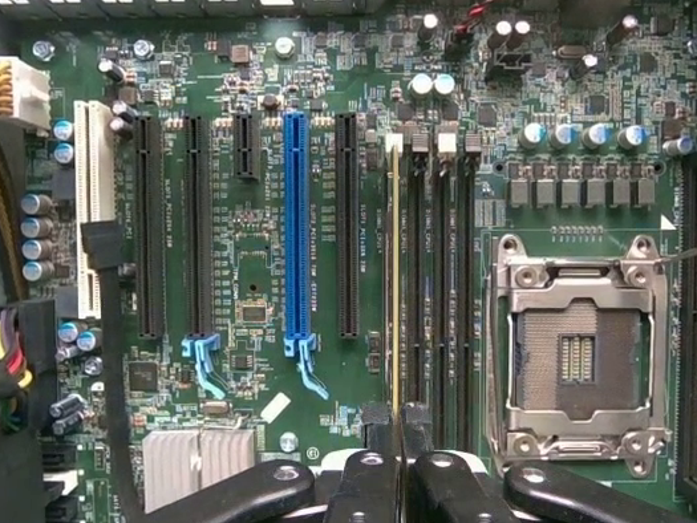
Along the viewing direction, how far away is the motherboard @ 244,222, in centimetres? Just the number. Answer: 21.8
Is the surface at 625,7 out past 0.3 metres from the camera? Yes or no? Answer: No
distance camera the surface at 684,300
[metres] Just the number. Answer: 0.214
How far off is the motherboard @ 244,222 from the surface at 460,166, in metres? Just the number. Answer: 0.091
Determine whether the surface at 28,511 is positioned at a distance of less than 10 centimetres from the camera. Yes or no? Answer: No
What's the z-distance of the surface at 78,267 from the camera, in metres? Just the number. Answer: 0.205
